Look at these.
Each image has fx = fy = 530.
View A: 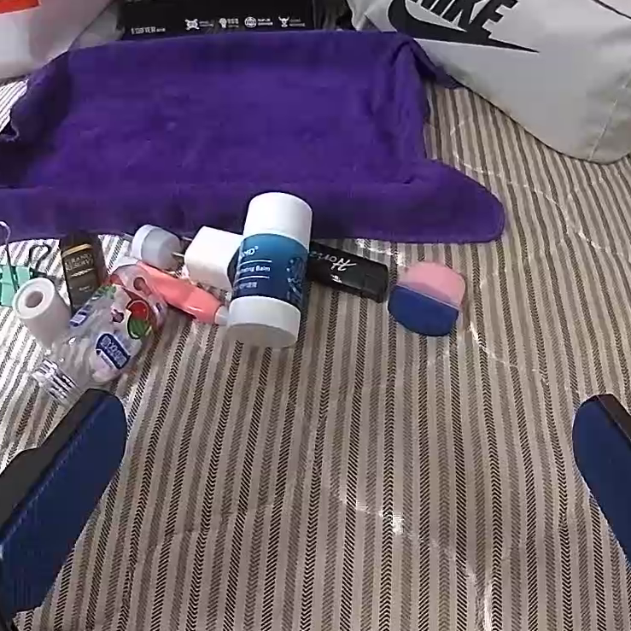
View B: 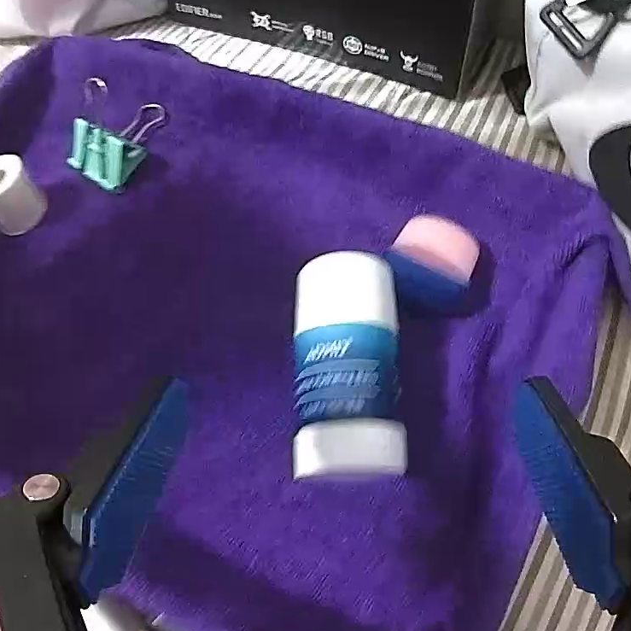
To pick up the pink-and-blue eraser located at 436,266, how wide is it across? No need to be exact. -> 3 cm
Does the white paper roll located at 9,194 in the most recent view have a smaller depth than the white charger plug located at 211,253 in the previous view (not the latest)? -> yes
